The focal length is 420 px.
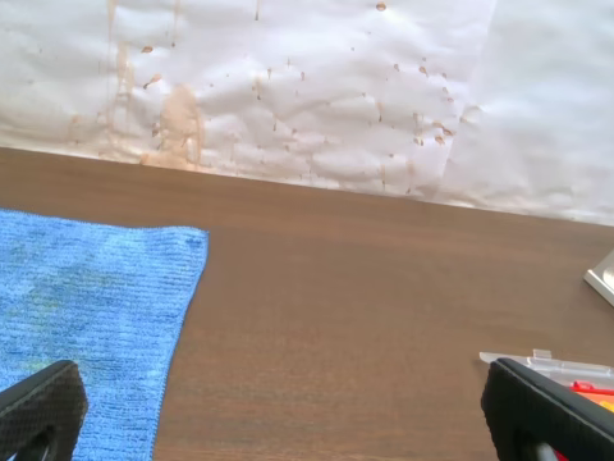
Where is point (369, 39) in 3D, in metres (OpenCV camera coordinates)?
(0.079, -0.248, 0.546)

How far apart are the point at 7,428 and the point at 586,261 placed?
651mm

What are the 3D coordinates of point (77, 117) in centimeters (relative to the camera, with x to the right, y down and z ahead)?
(-32.4, -16.0, 55.9)

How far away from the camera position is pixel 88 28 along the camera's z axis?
0.510 meters

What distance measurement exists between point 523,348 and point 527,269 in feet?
0.531

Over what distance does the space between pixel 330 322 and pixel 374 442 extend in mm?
115

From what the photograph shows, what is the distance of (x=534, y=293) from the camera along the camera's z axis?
476 millimetres

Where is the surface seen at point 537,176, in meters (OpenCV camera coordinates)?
(0.347, -0.082, 0.653)

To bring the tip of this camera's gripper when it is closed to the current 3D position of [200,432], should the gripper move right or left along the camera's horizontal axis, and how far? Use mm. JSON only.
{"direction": "left", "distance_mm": 61}

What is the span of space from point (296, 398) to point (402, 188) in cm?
42.2

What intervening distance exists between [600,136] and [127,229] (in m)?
0.664

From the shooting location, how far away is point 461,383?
34.1 cm

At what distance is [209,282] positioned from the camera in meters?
0.389

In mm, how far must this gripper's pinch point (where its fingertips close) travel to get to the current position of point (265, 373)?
227

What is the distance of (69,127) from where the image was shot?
0.564m

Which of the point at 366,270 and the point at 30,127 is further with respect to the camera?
the point at 30,127

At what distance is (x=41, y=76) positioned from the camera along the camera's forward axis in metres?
0.530

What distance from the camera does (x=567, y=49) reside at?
575mm

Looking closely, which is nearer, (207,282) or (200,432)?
(200,432)

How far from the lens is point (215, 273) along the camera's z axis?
40.3 centimetres

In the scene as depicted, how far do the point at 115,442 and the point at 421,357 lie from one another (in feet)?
0.795

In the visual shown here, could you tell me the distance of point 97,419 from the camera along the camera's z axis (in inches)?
9.75

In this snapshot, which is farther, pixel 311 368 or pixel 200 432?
pixel 311 368

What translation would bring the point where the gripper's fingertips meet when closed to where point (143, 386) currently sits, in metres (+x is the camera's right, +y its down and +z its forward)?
(-0.104, 0.070, 0.179)

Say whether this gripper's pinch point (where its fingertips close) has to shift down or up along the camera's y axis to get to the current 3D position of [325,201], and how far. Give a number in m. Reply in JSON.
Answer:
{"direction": "up", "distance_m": 0.077}

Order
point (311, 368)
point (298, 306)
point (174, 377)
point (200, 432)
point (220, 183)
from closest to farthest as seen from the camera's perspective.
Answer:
point (200, 432) → point (174, 377) → point (311, 368) → point (298, 306) → point (220, 183)

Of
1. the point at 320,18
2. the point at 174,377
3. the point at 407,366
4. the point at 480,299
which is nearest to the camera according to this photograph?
the point at 174,377
